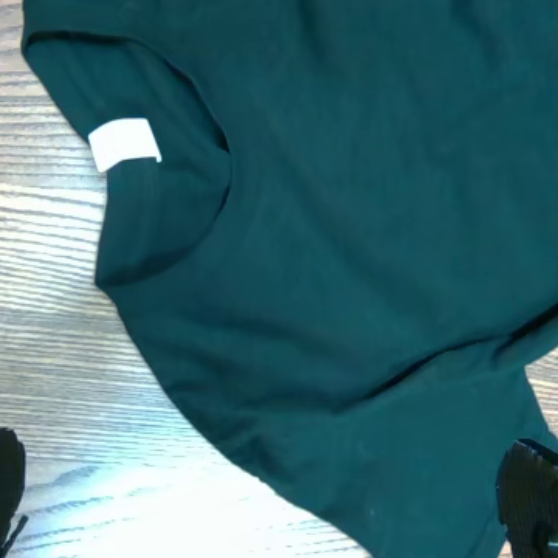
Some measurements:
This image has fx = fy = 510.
(1) What is the remaining forward travel for the fingers to reach the white label @ (x=124, y=143)? A rough figure will do.
Solution: 9in
(2) In the hand cam, gripper up or down to aim squarely at the white label @ (x=124, y=143)?
Solution: up
(3) I'm aiming for the white label @ (x=124, y=143): left or right from here?
Solution: left
